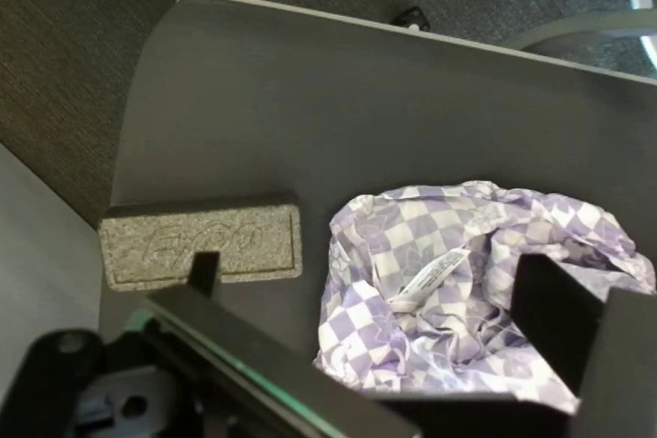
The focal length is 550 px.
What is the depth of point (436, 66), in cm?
35.5
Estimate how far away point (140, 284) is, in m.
0.354
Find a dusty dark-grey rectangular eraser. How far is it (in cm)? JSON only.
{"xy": [152, 235], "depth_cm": 34.7}
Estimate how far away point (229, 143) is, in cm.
36.5
